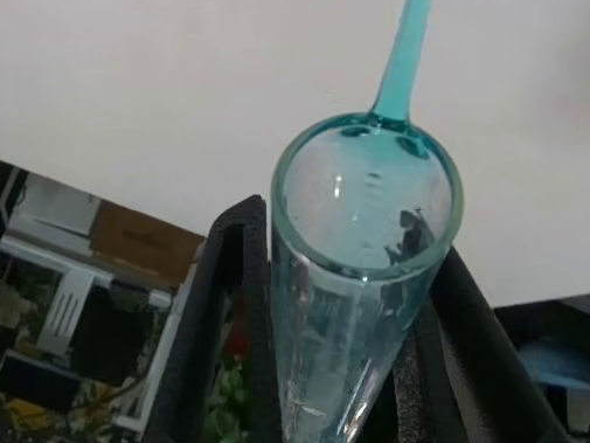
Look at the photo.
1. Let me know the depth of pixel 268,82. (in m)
0.25 metres.
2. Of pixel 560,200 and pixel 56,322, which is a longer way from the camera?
Pixel 56,322.
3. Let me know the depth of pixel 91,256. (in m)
2.71 metres.
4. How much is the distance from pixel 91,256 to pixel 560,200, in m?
2.58 metres.
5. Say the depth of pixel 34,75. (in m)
0.31 metres.
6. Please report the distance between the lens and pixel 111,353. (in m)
2.96 metres.
